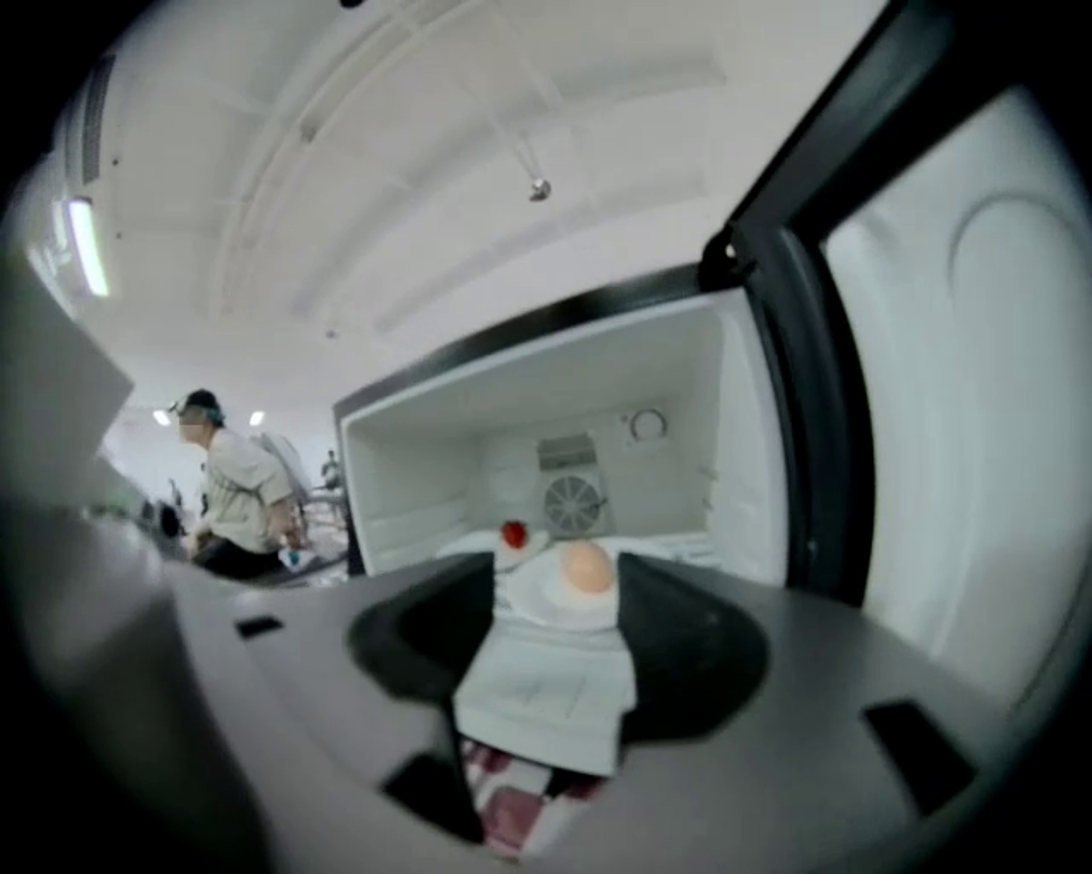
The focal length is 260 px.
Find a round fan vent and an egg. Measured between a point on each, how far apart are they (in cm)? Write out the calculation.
Round fan vent: at (574, 506), depth ~ 34.2 cm
Egg: at (586, 562), depth ~ 20.1 cm
Gap in the image plane ~ 0.8 cm
Depth gap = 34.2 - 20.1 = 14.1 cm
Straight-line distance = sqrt(gap in the image plane**2 + depth gap**2) = sqrt(0.8**2 + 14.1**2) = 14.1 cm
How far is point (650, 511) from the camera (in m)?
0.31
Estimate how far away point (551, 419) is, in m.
0.36
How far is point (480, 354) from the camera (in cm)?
16.3
